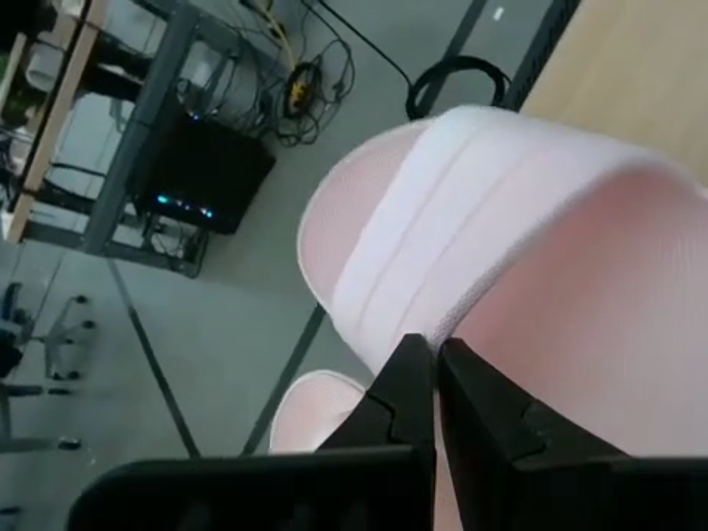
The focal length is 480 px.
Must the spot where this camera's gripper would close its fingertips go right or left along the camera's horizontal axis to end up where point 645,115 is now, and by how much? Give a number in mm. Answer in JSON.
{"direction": "right", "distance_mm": 105}

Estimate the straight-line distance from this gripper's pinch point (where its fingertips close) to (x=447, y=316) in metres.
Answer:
0.009

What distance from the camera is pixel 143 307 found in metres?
3.138

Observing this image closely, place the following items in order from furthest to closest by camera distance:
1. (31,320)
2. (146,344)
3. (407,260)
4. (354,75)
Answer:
(31,320) → (146,344) → (354,75) → (407,260)

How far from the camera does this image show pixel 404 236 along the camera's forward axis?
0.124 meters

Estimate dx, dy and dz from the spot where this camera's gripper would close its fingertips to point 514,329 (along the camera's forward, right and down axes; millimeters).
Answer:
(34, 30, -1)

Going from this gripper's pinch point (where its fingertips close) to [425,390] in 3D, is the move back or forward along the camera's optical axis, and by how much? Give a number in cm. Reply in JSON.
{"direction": "back", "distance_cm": 3.2}

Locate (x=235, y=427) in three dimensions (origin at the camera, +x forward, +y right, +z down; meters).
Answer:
(2.147, -0.521, 0.716)

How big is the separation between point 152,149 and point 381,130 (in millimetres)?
1028

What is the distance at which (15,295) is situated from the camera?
12.124ft

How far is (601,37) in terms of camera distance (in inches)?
8.39

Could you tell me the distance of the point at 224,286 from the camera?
8.066ft

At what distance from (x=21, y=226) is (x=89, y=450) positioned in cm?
184.8

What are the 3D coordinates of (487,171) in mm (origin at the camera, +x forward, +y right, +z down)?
(112, 32, -22)

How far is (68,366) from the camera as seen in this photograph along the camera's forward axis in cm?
389.8

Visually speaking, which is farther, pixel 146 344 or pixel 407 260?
pixel 146 344

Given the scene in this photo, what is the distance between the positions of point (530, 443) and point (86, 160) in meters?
2.999

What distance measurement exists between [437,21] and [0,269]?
4.210 meters

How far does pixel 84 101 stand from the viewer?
236.5 centimetres

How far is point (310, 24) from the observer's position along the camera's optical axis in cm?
237.6

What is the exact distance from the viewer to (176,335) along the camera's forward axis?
273.6cm

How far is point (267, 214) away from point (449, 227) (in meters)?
2.248

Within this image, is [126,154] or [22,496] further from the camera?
[22,496]

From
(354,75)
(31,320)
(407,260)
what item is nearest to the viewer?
(407,260)

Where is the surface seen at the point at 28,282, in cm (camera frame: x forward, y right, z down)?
(404.0, -261.7, 13.8)

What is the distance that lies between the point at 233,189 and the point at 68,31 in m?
0.878
